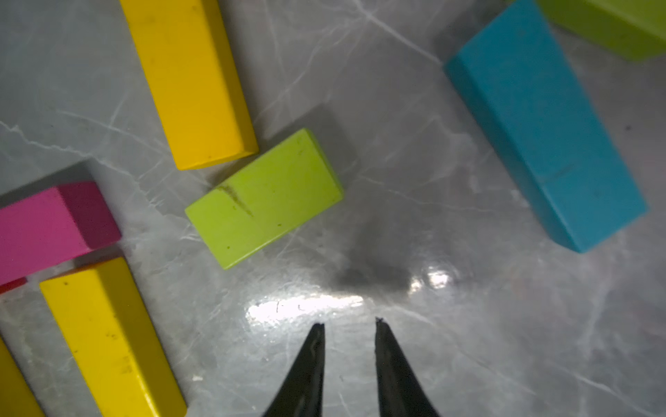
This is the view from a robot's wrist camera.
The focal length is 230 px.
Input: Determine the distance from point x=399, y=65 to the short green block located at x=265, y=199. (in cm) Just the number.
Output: 8
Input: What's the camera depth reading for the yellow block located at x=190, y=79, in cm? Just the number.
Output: 9
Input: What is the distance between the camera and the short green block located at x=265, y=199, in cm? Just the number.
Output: 9
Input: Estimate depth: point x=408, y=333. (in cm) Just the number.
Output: 12
